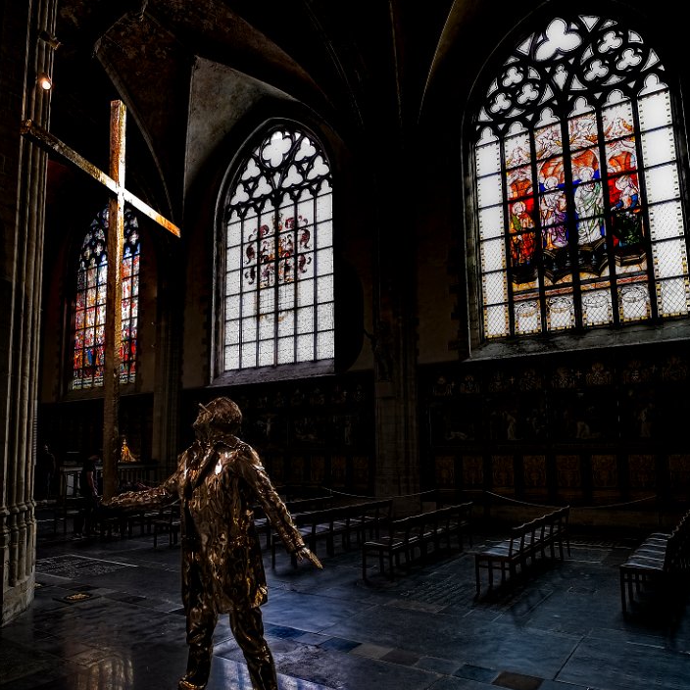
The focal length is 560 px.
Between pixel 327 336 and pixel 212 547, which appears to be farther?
pixel 327 336

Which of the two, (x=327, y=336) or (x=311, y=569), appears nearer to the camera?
(x=311, y=569)

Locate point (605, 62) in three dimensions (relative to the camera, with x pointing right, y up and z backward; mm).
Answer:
(5535, 6022, -12653)

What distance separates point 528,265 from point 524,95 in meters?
4.03

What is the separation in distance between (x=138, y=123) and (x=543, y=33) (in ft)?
36.1

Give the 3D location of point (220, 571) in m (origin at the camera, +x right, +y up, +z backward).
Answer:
(-0.61, -1.10, -2.59)

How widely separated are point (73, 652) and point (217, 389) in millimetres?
11691

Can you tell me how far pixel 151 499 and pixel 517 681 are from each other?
9.58 ft

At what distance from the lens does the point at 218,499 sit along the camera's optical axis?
2.66m

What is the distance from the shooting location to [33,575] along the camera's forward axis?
18.9 ft

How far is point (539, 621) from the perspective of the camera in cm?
523

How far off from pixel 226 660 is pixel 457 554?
18.8 ft

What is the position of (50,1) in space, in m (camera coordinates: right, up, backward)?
(-3.50, 4.06, -6.61)

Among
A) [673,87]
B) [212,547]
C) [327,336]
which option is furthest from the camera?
[327,336]

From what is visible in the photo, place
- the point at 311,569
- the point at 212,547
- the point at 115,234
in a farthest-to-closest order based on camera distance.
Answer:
the point at 311,569
the point at 115,234
the point at 212,547

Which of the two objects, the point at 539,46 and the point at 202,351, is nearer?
the point at 539,46

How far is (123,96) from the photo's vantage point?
15839 millimetres

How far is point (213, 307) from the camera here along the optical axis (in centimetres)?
1668

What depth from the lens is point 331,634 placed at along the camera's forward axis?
485cm

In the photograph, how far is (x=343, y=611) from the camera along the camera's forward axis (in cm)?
557

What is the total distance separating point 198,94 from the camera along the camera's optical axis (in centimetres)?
1637

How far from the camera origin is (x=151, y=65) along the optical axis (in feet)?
51.5

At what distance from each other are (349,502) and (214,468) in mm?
10217
